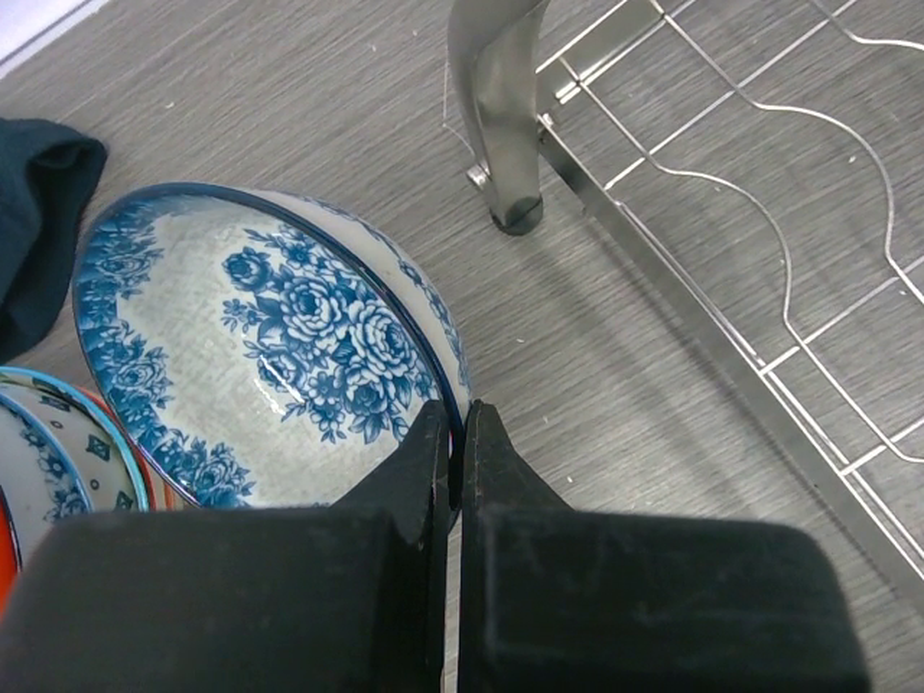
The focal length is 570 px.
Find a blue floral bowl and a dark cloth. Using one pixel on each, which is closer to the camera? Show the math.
Blue floral bowl: pixel (267, 345), depth ≈ 17.7 cm
Dark cloth: pixel (52, 165), depth ≈ 27.0 cm
Depths: 17.7 < 27.0
Closer: blue floral bowl
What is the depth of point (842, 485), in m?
0.22
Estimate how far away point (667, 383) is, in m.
0.24
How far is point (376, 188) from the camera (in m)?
0.27
